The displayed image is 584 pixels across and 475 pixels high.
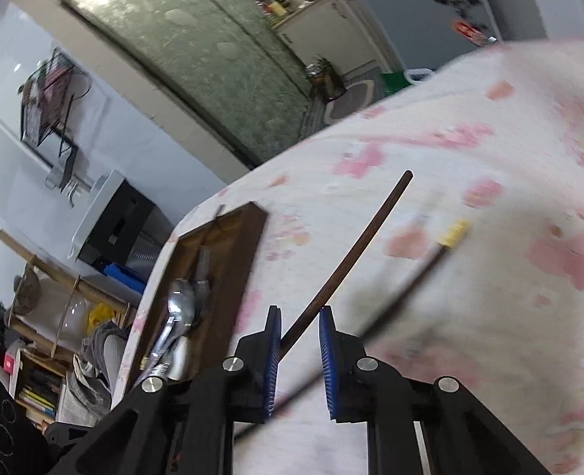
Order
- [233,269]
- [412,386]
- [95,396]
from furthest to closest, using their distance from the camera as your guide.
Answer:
1. [95,396]
2. [233,269]
3. [412,386]

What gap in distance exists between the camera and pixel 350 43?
161.7 cm

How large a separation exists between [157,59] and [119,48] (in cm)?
17.9

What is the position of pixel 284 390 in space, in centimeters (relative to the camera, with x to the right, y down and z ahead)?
(-0.6, 10.5, 16.2)

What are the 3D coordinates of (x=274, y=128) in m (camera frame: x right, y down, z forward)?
(-0.093, -0.568, 1.319)

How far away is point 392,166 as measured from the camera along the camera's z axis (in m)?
0.214

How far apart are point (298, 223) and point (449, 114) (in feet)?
0.603

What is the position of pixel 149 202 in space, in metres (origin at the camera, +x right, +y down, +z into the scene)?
(-0.637, -0.156, 1.069)

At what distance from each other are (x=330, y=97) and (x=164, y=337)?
200.3cm

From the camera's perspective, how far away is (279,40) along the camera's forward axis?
169.1 cm

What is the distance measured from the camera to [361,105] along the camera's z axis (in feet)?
4.976

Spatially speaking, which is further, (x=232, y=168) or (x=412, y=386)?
(x=232, y=168)

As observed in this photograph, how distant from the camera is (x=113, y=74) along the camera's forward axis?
60.5 cm

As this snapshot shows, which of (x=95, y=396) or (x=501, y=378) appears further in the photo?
(x=95, y=396)

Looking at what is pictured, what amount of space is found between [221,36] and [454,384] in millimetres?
1666

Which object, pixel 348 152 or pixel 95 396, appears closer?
pixel 348 152

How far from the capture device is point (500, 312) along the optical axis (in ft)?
0.336

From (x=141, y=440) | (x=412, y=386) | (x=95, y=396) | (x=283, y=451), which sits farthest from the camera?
(x=95, y=396)

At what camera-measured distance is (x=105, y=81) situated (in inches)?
22.94

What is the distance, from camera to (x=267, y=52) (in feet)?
4.911

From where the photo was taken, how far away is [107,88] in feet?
1.978

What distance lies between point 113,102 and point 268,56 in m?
1.203

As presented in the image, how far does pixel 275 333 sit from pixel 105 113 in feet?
3.242
